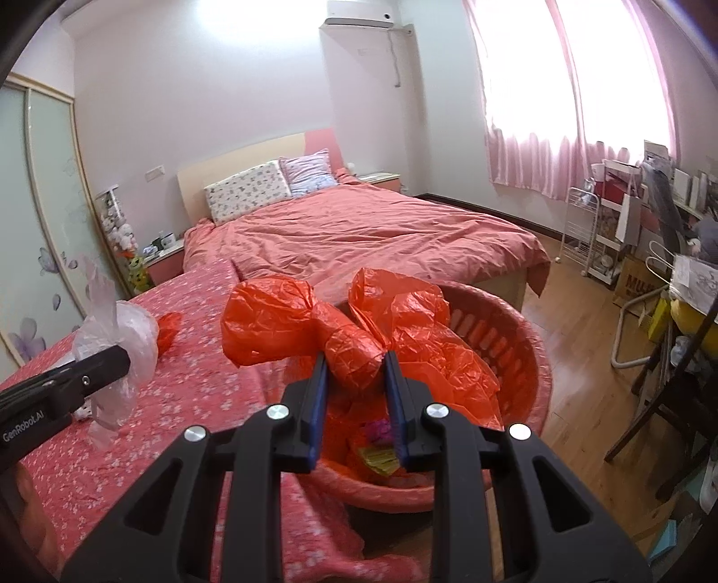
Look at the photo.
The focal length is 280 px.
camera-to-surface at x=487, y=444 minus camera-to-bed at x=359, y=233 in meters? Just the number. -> -1.2
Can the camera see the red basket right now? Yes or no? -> Yes.
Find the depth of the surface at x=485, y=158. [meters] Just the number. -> 2.2
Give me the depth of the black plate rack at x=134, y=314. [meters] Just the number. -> Can't see any black plate rack.
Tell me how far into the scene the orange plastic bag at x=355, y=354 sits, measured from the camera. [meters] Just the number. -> 0.1
